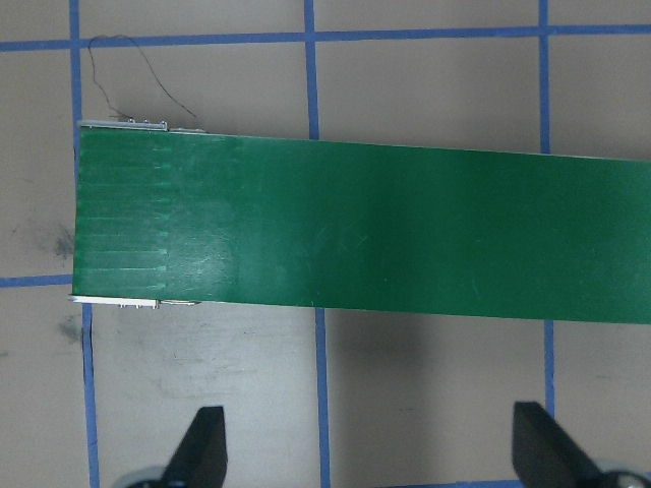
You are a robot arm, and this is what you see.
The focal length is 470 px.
Give me the depth of the surface at (486,398).
Options: 501 millimetres | 322 millimetres
-> 501 millimetres
Checking: how far is the surface at (239,203) from my camera right now?
Options: 1238 millimetres | 602 millimetres | 863 millimetres | 420 millimetres
-> 420 millimetres
distance from camera to the surface at (122,67)?
Options: 487 millimetres | 277 millimetres | 157 millimetres | 89 millimetres
-> 487 millimetres
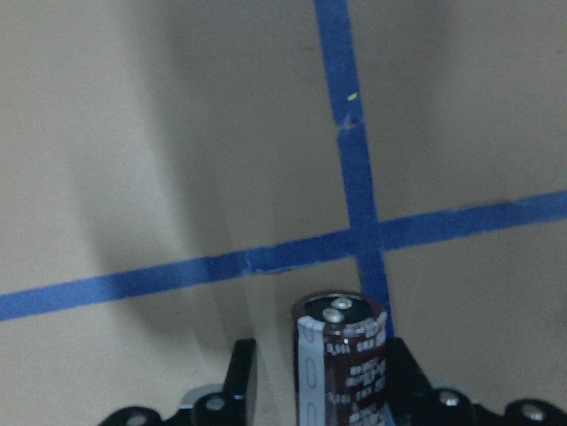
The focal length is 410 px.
Give me the depth of the surface at (402,224).
Options: 146 millimetres | 67 millimetres
-> 146 millimetres
Checking: how far is the surface at (392,389) from my camera right now?
Options: 90 millimetres | 135 millimetres
-> 135 millimetres
distance from camera to the surface at (46,157)?
Options: 140 millimetres | 237 millimetres | 401 millimetres
-> 140 millimetres
